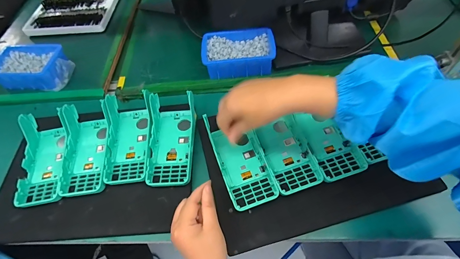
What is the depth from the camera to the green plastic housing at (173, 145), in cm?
45.2
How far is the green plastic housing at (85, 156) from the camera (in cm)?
46.4
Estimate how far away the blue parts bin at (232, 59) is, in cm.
54.8
